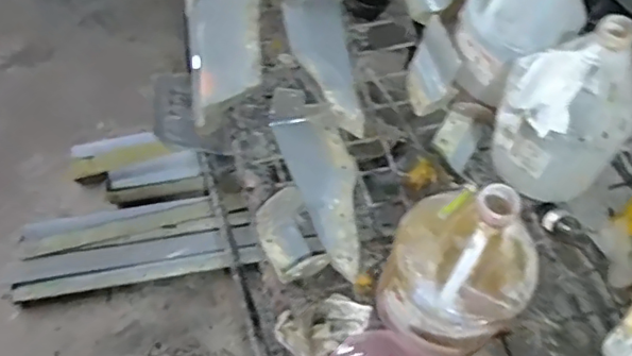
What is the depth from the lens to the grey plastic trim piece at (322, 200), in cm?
87.8
